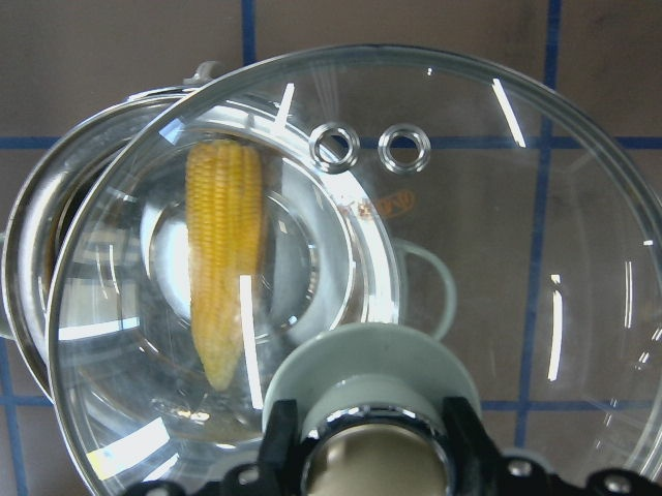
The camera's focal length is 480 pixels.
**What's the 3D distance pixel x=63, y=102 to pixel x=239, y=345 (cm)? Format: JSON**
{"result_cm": 25.6}

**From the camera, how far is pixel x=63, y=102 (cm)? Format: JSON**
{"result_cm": 39.3}

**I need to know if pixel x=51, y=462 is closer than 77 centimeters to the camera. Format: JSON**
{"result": true}

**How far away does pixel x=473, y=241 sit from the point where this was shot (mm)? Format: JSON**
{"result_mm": 418}

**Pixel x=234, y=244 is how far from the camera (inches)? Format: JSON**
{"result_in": 12.4}

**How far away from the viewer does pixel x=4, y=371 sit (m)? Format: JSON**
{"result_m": 0.443}

